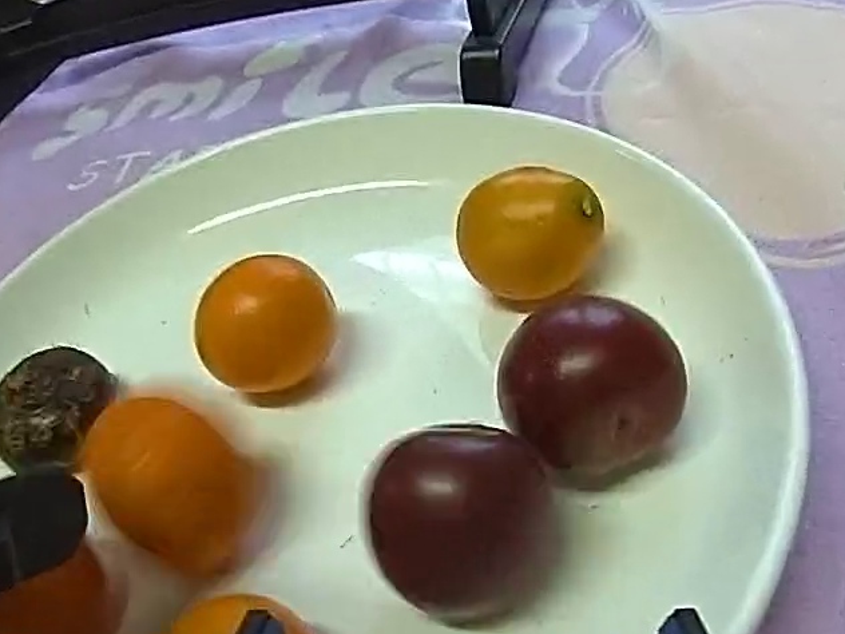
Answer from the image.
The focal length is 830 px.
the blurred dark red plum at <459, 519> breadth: 1.4 in.
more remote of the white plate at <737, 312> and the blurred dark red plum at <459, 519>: The white plate.
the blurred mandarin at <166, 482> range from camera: 6.8 in.
